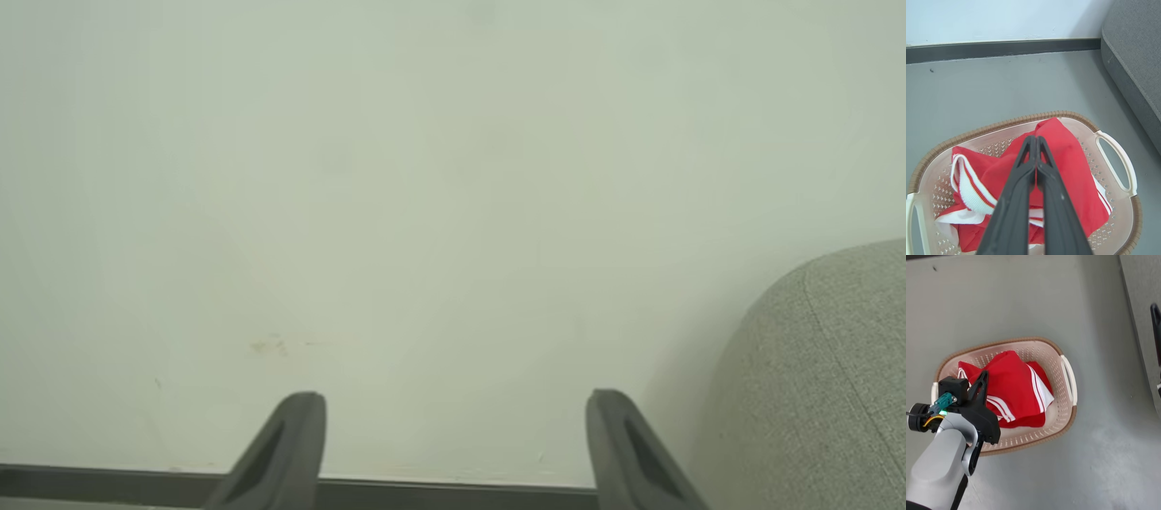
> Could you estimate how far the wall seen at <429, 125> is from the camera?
From where the picture was taken, the wall seen at <429, 125> is about 46.7 centimetres away.
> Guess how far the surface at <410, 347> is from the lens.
The surface at <410, 347> is at a depth of 55.1 centimetres.
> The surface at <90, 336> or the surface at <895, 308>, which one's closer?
Measured from the camera, the closer of the surface at <895, 308> and the surface at <90, 336> is the surface at <895, 308>.
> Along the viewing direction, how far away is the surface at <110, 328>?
The surface at <110, 328> sits 61.1 centimetres from the camera.
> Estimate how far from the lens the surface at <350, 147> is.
Looking through the camera, the surface at <350, 147> is about 48.5 centimetres away.
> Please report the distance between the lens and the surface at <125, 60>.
The surface at <125, 60> has a depth from the camera of 49.5 centimetres.
